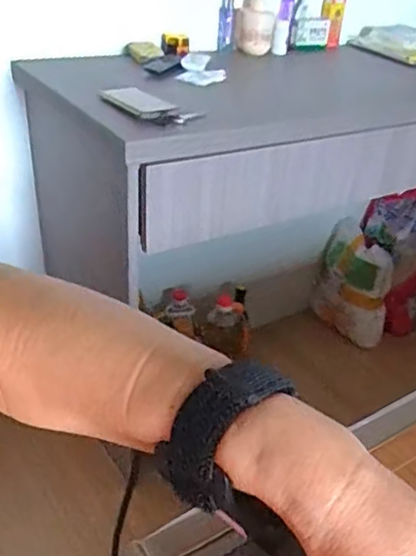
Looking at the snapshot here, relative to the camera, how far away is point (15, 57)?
4.121ft

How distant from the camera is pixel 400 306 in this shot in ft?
6.258

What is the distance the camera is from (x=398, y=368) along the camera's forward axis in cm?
199.1

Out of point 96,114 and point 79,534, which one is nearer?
point 96,114

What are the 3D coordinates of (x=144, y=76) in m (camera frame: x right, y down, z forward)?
(-0.119, -0.380, 1.208)

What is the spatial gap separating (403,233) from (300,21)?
0.716 m

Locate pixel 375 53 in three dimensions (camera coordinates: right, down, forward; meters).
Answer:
(0.434, -0.576, 1.591)

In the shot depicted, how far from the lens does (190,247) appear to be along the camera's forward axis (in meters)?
1.086

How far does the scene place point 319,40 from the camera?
155.1cm

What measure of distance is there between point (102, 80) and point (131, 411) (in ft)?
3.219

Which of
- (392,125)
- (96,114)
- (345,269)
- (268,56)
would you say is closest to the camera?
(96,114)

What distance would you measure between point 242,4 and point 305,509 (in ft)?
4.634

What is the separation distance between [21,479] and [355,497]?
103.1cm

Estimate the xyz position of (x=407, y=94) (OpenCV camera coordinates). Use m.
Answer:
(0.431, -0.392, 1.310)

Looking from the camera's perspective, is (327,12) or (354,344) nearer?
(327,12)

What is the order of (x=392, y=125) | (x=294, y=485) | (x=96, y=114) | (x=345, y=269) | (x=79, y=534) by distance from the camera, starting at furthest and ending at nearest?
(x=345, y=269) → (x=392, y=125) → (x=79, y=534) → (x=96, y=114) → (x=294, y=485)

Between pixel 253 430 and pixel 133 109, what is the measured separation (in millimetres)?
857

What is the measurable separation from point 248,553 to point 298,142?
29.12 inches

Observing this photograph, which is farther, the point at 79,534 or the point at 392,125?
the point at 392,125

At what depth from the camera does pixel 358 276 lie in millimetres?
1816

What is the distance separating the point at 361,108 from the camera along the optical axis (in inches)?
48.61

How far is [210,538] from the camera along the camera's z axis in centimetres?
59.9

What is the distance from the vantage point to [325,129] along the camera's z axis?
1.131 metres
